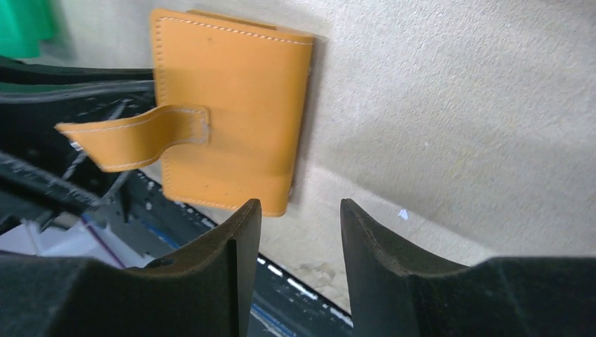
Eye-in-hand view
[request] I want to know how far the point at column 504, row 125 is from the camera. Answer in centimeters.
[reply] 11.6
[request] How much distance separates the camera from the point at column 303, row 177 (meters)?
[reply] 0.182
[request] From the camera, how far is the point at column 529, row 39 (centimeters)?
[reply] 10.2
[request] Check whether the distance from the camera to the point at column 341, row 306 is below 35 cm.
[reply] Yes.
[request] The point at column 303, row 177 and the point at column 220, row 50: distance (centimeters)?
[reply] 8.2
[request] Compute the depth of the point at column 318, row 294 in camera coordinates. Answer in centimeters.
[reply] 22.2
